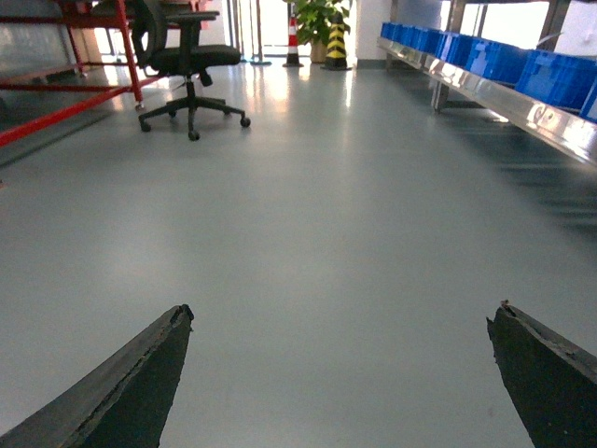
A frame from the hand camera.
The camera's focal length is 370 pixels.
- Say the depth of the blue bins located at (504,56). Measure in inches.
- About 62.2 in.
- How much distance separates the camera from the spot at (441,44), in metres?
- About 2.197 m.
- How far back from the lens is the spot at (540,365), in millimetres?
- About 80 mm.
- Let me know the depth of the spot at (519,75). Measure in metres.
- About 1.601 m.
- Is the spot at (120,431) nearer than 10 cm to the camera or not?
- Yes.
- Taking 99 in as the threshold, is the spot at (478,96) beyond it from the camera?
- No.
